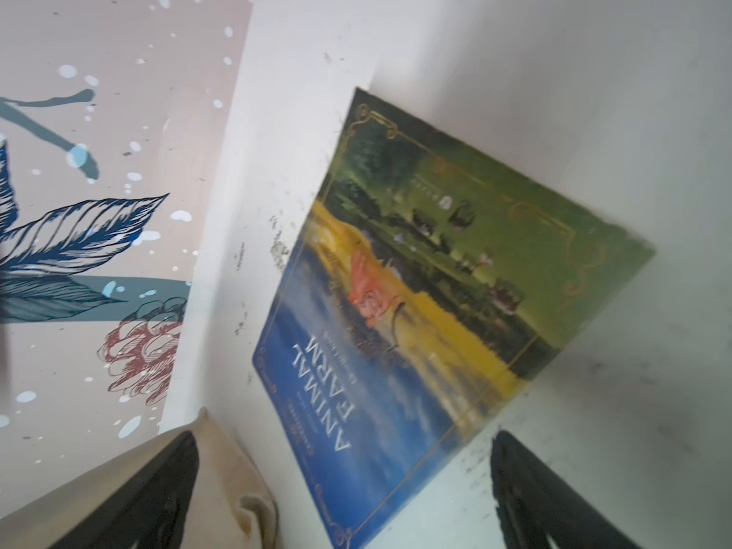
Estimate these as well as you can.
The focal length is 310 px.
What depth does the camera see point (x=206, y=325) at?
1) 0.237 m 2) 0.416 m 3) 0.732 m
2
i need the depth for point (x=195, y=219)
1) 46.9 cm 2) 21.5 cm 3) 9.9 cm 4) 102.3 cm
1
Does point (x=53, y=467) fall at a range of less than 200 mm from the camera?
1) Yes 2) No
2
